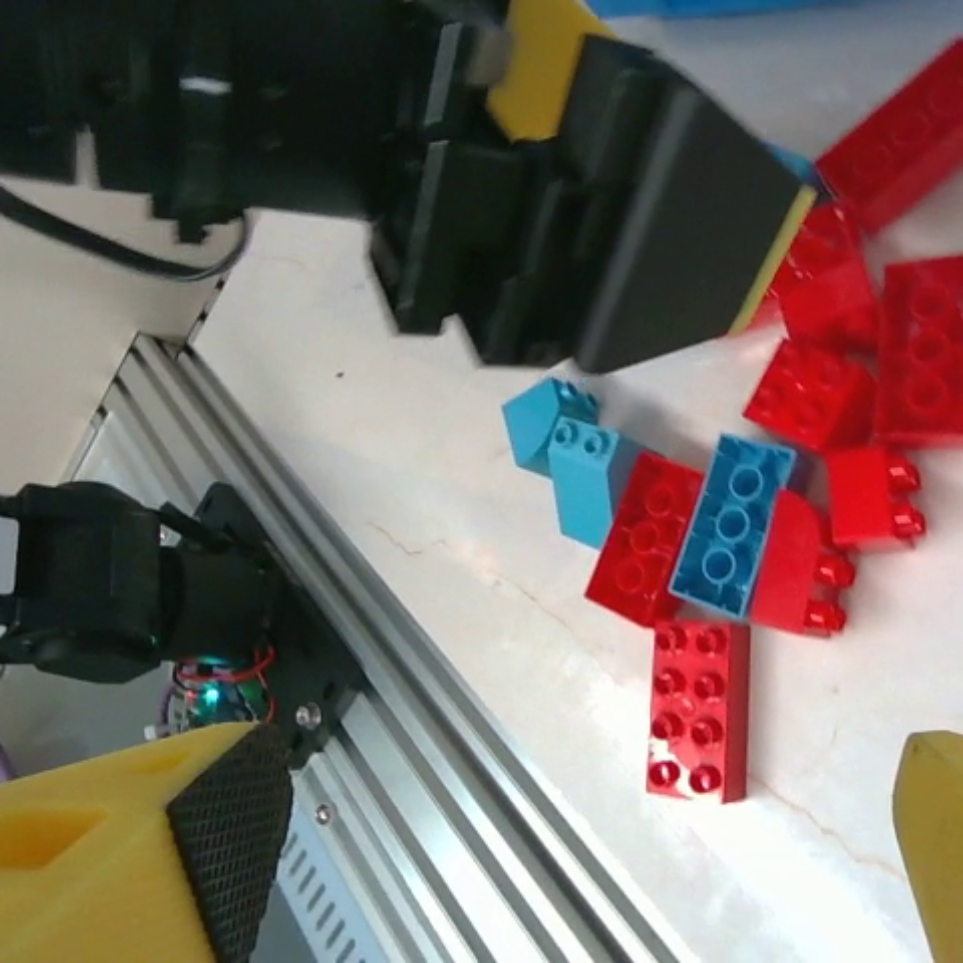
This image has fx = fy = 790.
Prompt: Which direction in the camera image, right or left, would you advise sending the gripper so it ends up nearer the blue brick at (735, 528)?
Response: Right.

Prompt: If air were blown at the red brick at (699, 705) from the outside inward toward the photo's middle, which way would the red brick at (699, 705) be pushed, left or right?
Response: Left.

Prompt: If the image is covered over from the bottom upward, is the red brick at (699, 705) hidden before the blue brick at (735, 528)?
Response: Yes.

